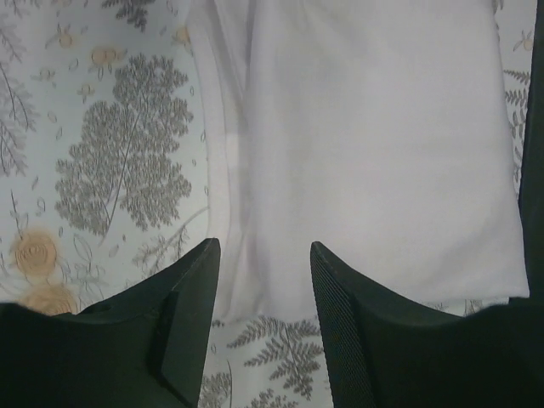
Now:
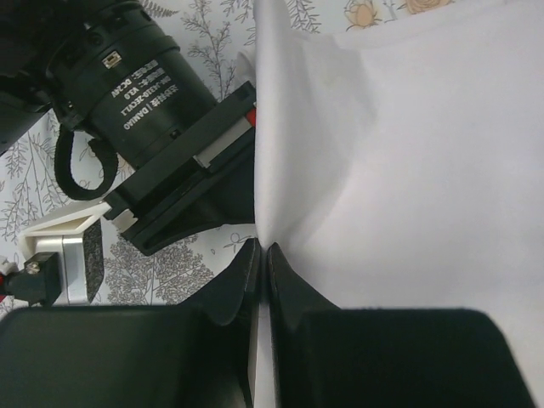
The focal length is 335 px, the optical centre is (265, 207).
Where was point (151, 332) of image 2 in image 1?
on the gripper
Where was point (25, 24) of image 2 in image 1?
out of view
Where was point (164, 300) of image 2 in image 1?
[129, 211]
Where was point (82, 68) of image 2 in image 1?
out of view
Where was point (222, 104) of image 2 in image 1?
moved
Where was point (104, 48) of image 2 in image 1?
out of view
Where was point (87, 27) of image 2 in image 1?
out of view
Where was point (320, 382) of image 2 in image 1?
on the gripper
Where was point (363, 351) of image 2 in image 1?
on the gripper
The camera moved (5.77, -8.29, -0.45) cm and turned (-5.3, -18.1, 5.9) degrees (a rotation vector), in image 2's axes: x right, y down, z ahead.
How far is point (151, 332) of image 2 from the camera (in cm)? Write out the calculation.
Match in image 1: it moves with the camera, so can't triangulate
Depth by eye ≈ 3.2 cm
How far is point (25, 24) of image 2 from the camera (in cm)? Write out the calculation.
Match in image 1: out of view, so can't triangulate
Depth by eye ≈ 11.5 cm
